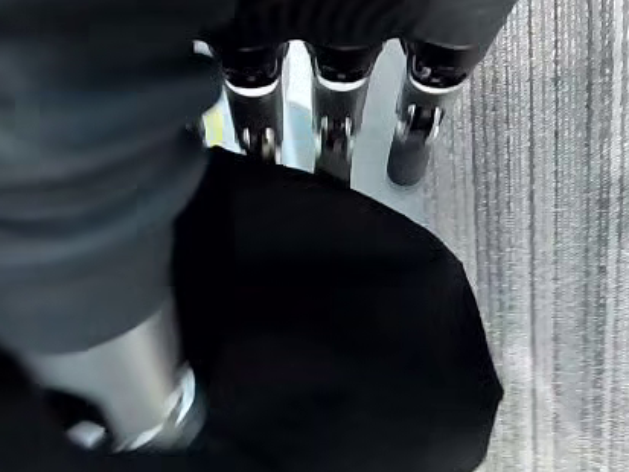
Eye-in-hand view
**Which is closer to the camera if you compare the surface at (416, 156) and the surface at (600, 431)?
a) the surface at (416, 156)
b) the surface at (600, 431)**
a) the surface at (416, 156)

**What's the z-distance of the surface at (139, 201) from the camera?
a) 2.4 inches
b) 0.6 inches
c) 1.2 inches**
a) 2.4 inches

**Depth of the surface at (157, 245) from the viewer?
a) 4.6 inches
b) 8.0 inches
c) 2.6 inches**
c) 2.6 inches

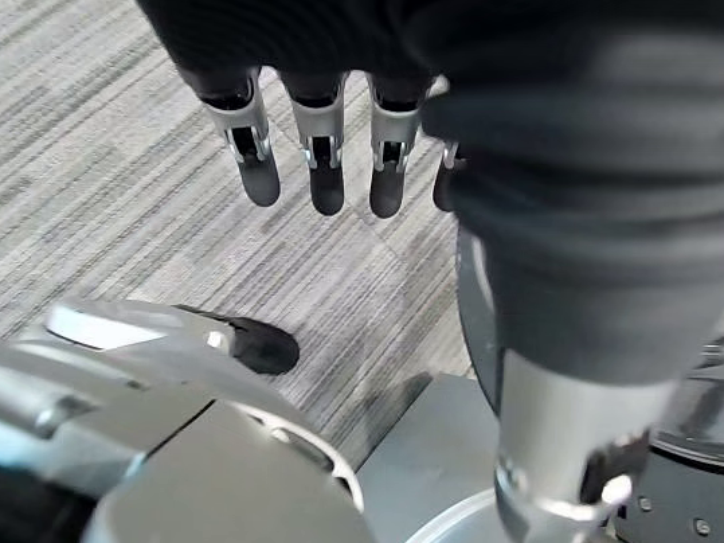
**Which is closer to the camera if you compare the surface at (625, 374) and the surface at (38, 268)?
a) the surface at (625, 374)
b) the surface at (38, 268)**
a) the surface at (625, 374)

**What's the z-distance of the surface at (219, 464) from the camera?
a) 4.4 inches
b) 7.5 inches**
a) 4.4 inches

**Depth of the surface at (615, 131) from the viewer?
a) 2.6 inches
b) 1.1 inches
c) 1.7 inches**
c) 1.7 inches

